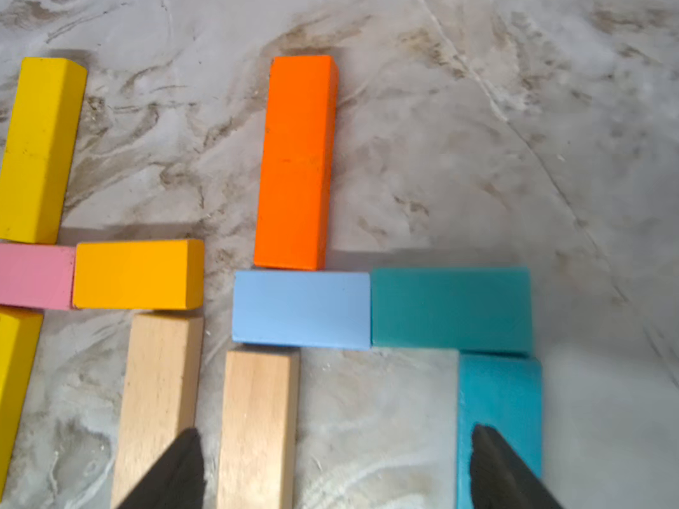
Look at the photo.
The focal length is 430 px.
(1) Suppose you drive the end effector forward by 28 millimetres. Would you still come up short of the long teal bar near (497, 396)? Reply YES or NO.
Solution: YES
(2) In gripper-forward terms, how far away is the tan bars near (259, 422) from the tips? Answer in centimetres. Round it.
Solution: 6 centimetres
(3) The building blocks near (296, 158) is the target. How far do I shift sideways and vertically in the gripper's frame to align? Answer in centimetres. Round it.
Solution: Left by 2 centimetres, up by 2 centimetres
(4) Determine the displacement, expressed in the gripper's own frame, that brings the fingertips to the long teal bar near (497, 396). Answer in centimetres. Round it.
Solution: Right by 6 centimetres, down by 4 centimetres, forward by 5 centimetres
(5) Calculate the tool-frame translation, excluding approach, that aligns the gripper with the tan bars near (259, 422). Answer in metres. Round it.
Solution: Left by 0.03 metres, down by 0.06 metres
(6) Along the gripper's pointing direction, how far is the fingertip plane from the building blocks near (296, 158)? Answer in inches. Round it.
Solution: 4 inches
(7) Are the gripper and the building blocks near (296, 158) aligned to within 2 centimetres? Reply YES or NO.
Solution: NO
